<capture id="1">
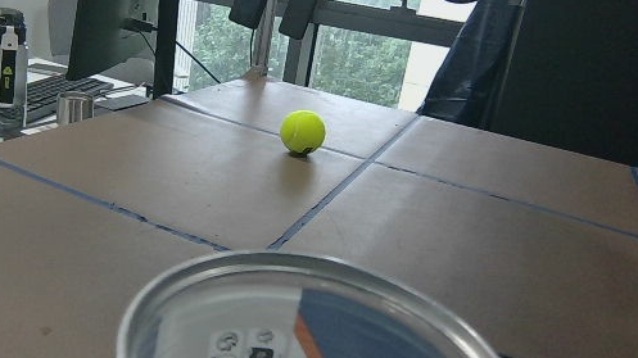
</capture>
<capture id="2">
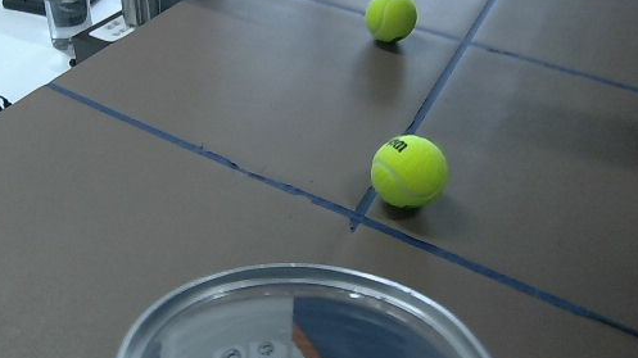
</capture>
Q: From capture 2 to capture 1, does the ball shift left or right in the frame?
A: left
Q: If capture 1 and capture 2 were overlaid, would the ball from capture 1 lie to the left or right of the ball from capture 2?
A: left
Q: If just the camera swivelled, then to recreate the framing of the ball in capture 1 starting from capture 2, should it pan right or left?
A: right
